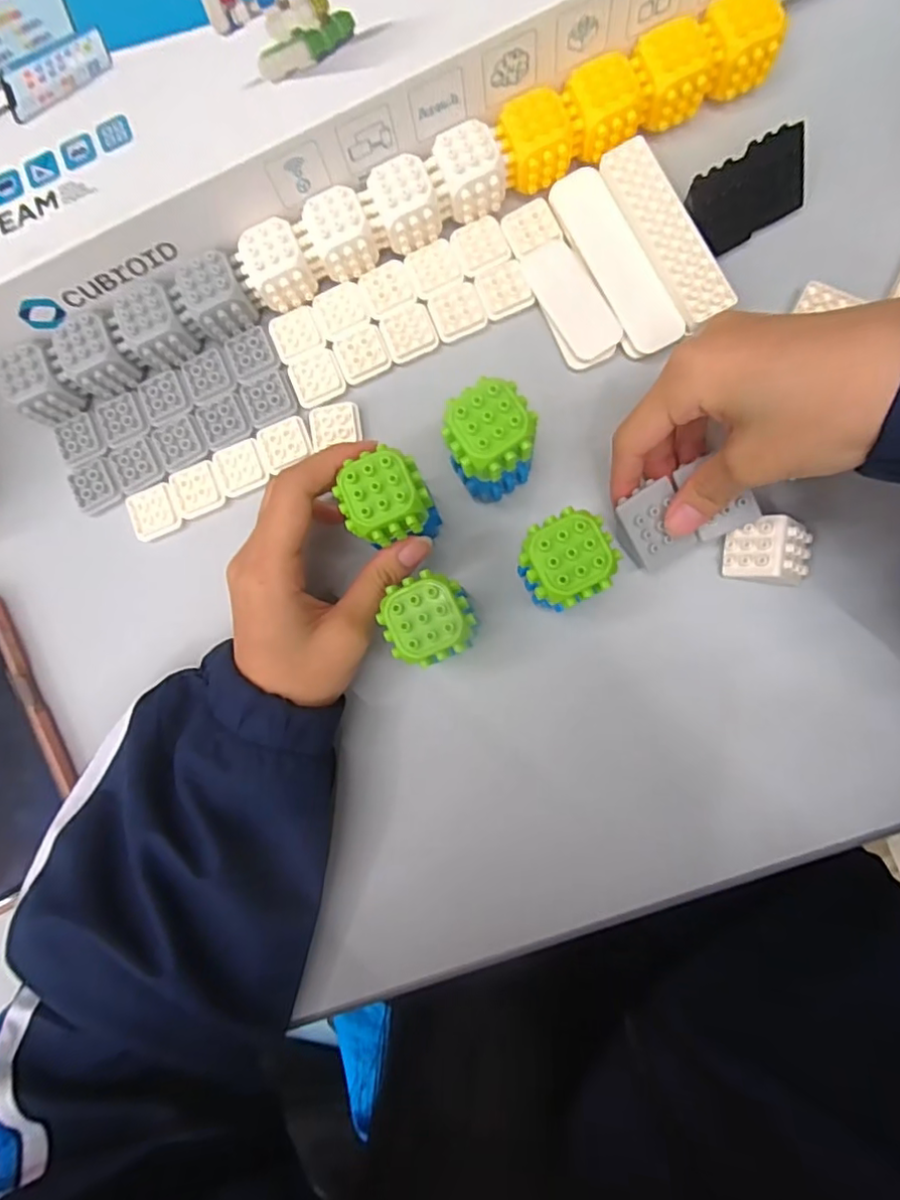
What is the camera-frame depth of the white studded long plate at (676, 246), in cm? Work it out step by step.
Opposite edges: (617, 147), (714, 316)
Real span parallel to the image plane: about 9.9 cm
Span in the image = sqrt((714 - 617)^2 + (316 - 147)^2) = 195 px
Focal length: about 580 px
Distance from the camera = focal length * real span / span in the image = 580 * 9.9 / 195 = 29.4 cm
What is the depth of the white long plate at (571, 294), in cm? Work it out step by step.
Opposite edges: (538, 248), (606, 359)
Real span parallel to the image plane: about 6.9 cm
Span in the image = sqrt((606 - 538)^2 + (359 - 248)^2) = 130 px
Distance from the camera = focal length * real span / span in the image = 580 * 6.9 / 130 = 30.8 cm
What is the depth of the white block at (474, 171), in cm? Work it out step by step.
Opposite edges: (459, 124), (488, 215)
Real span parallel to the image plane: about 5.0 cm
Span in the image = sqrt((488 - 459)^2 + (215 - 124)^2) = 96 px
Distance from the camera = focal length * real span / span in the image = 580 * 5.0 / 96 = 30.2 cm
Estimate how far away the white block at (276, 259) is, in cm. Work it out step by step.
Opposite edges: (256, 224), (296, 308)
Real span parallel to the image plane: about 5.0 cm
Span in the image = sqrt((296 - 256)^2 + (308 - 224)^2) = 93 px
Distance from the camera = focal length * real span / span in the image = 580 * 5.0 / 93 = 31.2 cm
